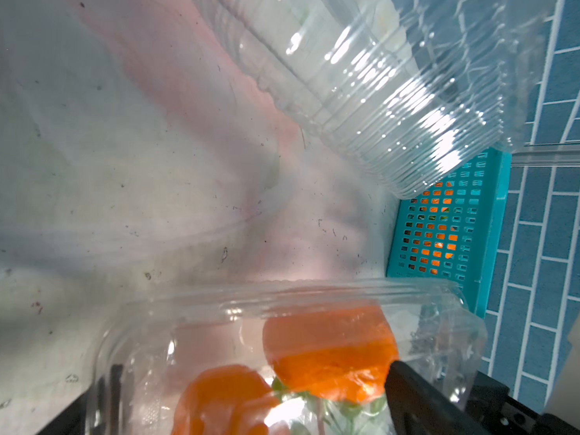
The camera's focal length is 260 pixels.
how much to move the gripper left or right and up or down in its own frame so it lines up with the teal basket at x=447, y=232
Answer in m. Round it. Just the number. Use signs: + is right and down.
0.23, 0.07
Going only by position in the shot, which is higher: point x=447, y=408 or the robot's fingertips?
the robot's fingertips
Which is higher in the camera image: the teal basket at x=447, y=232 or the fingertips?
the teal basket at x=447, y=232
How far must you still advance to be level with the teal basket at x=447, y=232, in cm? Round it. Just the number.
22
